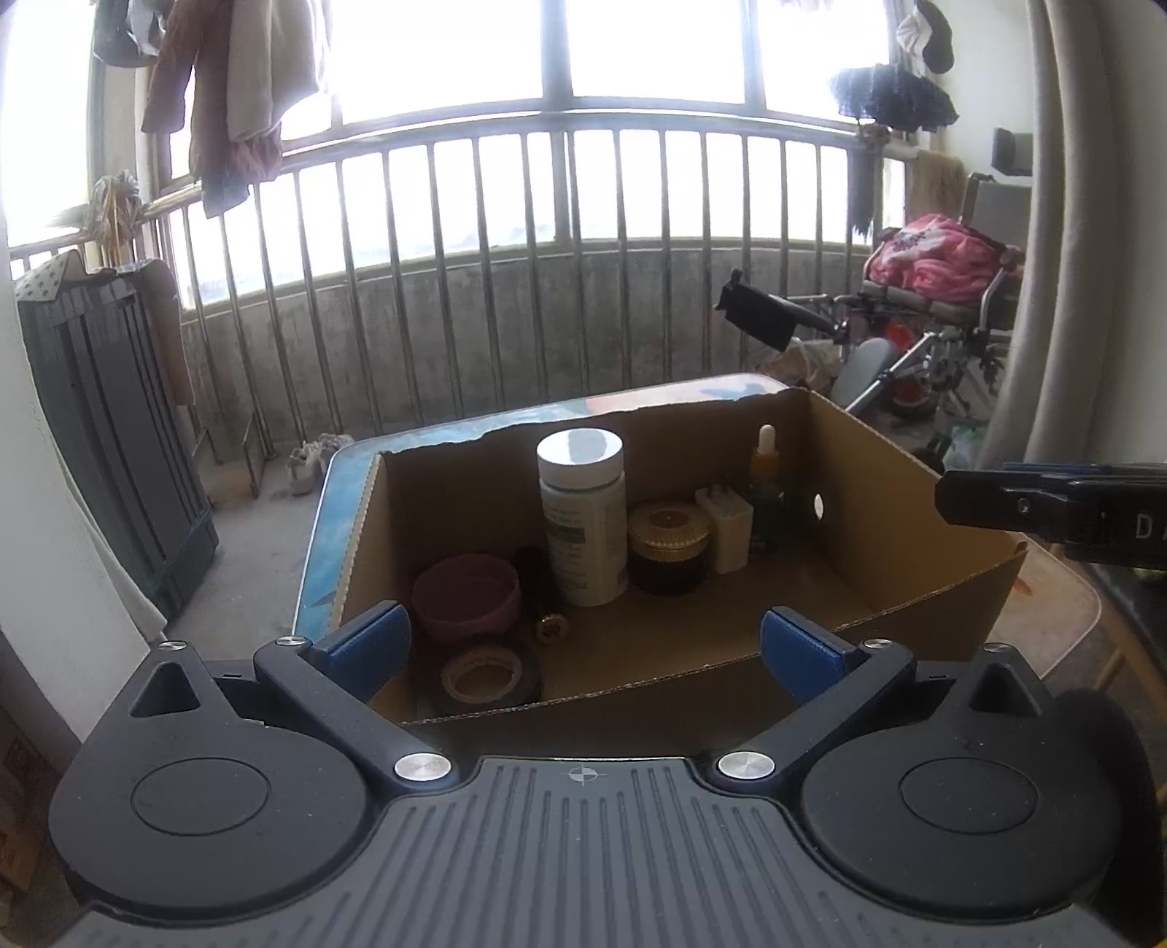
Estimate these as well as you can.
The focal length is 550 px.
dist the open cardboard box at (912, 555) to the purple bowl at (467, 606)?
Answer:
I'd say 27.8 centimeters.
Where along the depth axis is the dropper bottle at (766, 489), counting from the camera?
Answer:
It's about 35.6 centimeters away.
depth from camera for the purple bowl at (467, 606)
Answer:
It's about 34.2 centimeters away.
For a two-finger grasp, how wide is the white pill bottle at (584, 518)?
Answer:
The white pill bottle at (584, 518): about 5.0 centimeters.
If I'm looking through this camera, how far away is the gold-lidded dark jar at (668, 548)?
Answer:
Maybe 33.7 centimeters.
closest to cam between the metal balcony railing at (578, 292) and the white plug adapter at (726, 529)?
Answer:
Looks like the white plug adapter.
